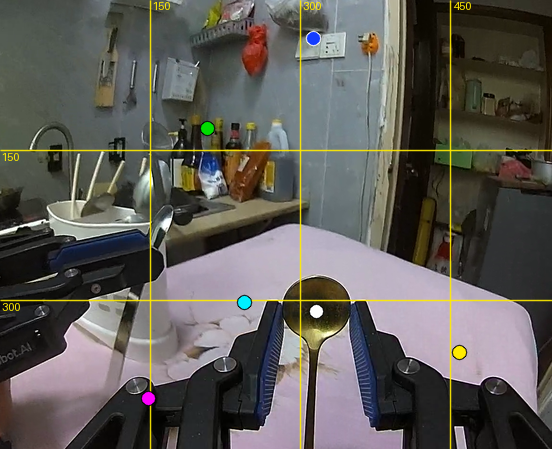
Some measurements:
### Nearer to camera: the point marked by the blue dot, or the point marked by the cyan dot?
The point marked by the cyan dot.

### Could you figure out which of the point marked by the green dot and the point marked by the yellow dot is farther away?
The point marked by the green dot.

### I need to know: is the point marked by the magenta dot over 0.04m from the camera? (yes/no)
Yes.

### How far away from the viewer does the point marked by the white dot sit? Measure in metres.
Roughly 0.121m.

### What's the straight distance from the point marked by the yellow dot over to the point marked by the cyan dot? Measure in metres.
Roughly 0.251m.

